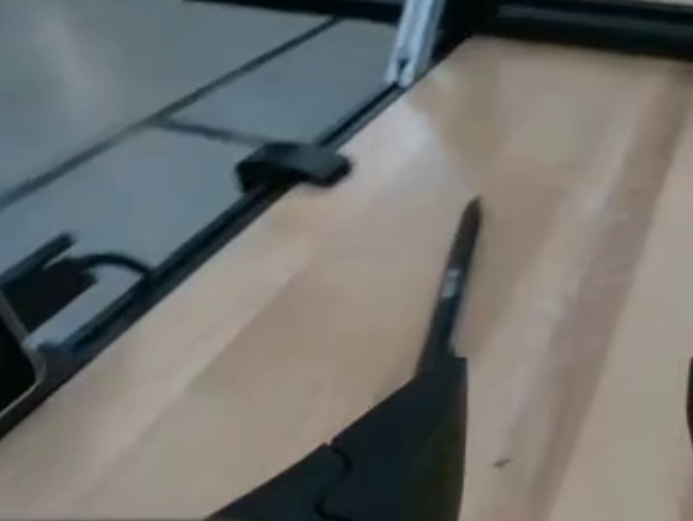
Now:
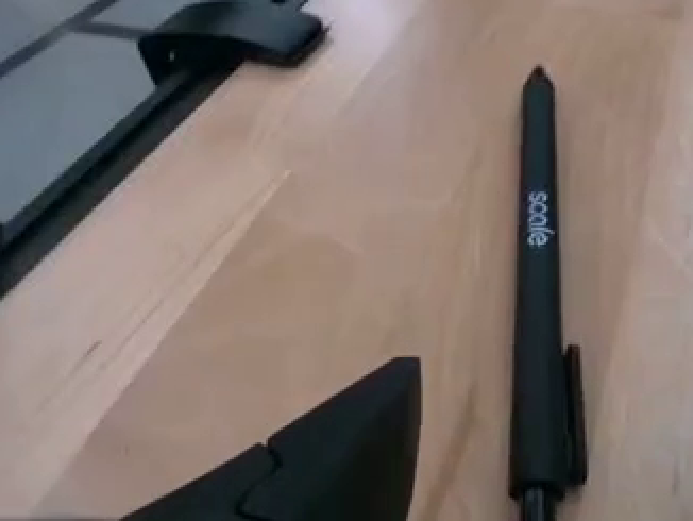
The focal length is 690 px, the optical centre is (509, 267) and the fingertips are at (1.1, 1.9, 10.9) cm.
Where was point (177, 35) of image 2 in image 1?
[258, 163]
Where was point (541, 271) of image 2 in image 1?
[444, 312]
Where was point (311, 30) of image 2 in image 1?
[341, 166]
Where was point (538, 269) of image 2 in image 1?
[443, 311]
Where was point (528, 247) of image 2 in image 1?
[440, 299]
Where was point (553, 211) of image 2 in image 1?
[461, 282]
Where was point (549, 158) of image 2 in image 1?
[467, 251]
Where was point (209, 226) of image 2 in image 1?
[268, 278]
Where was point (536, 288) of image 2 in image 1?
[439, 320]
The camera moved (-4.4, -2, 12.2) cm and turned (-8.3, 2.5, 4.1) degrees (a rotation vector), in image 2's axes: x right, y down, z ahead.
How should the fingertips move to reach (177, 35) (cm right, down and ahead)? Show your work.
Match in image 1: (258, 163)
Lens distortion: too large to triangulate
Depth ≈ 22.7 cm
Right of the camera = (x - centre x) × depth / focal length = (177 - 509) × 22.7 / 690 = -10.9 cm
Down from the camera = (y - centre y) × depth / focal length = (35 - 267) × 22.7 / 690 = -7.6 cm
Offset = (right, down, depth) - fingertips = (-10.9, -7.6, 22.7) - (1.1, 1.9, 10.9) = (-12.0, -9.5, 11.8) cm
If I closed now, would that point be between the fingertips? no
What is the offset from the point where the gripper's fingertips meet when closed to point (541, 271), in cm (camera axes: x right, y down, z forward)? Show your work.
Match in image 1: (444, 312)
Lens distortion: small
Corrected for the turn = (444, 312) rotated by (8.3, -2.5, -4.1) degrees = (413, 218)
Parallax in x = 413 - 541 = -128 px
Pixels from centre = 413 - 509 = -96 px
Depth = (focal length × move right - pixels from centre × move ahead) / parallax = (690 × (-4.4) - (-96) × 12.2) / (-128) = (-3036 - (-1171.2)) / (-128) = -1864.8 / (-128) = 14.6 cm
Right of the camera = (x - centre x) × depth / focal length = (541 - 509) × 14.6 / 690 = 0.7 cm
Down from the camera = (y - centre y) × depth / focal length = (271 - 267) × 14.6 / 690 = 0.1 cm
Offset = (right, down, depth) - fingertips = (0.7, 0.1, 14.6) - (1.1, 1.9, 10.9) = (-0.4, -1.8, 3.7) cm
If I closed now, would that point be between the fingertips? no
